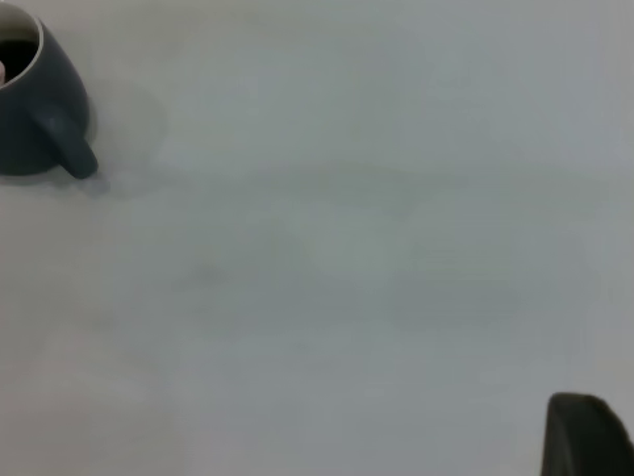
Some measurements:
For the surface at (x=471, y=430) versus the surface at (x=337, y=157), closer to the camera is the surface at (x=471, y=430).
